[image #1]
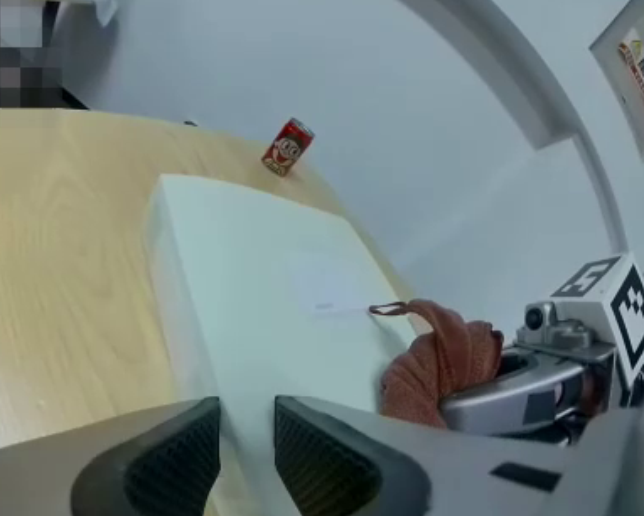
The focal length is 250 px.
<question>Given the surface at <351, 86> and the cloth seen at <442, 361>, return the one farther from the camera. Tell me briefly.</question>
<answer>The surface at <351, 86>, it's more distant.</answer>
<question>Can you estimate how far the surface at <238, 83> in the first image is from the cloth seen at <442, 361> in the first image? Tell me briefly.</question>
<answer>They're about 1.175 metres apart.</answer>
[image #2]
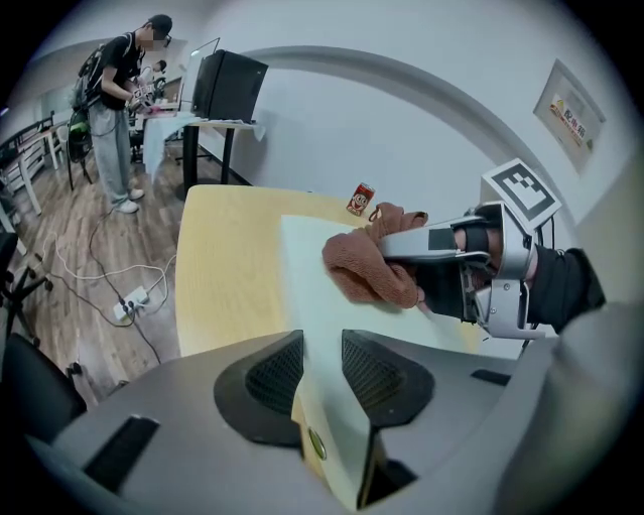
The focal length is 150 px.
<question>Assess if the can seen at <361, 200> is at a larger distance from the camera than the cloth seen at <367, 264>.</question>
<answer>Yep.</answer>
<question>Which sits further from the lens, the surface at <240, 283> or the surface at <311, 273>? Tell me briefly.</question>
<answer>The surface at <240, 283> is more distant.</answer>
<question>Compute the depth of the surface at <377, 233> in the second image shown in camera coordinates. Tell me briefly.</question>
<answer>Around 0.162 metres.</answer>
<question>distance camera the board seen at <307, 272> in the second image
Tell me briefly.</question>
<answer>Looks like 0.146 metres.</answer>
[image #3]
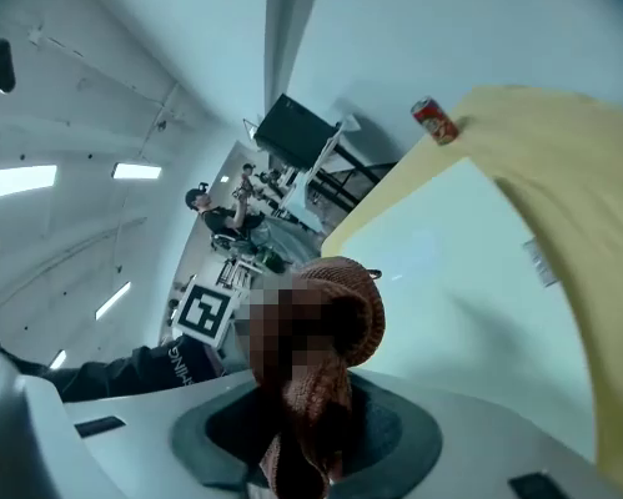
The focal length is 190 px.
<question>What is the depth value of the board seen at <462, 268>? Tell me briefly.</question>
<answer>0.135 metres from the camera.</answer>
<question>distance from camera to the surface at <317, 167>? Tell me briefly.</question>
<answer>1.355 metres from the camera.</answer>
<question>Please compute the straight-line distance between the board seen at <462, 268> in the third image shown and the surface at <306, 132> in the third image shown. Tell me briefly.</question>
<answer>The distance is about 1.480 metres.</answer>
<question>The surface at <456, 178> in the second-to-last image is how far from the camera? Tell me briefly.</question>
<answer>Approximately 0.662 metres.</answer>
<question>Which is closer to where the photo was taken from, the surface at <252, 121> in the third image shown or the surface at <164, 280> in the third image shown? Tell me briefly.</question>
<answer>Closer: the surface at <252, 121> in the third image shown</answer>
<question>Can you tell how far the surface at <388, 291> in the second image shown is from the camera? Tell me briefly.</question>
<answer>The surface at <388, 291> in the second image shown sits about 0.136 metres away.</answer>
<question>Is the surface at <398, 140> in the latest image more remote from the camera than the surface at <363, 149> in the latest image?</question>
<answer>Nope.</answer>
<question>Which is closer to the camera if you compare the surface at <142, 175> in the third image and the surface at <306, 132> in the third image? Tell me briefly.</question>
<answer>Closer: the surface at <306, 132> in the third image</answer>
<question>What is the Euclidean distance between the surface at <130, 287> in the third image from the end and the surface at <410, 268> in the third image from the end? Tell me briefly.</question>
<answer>approx 1.154 metres</answer>
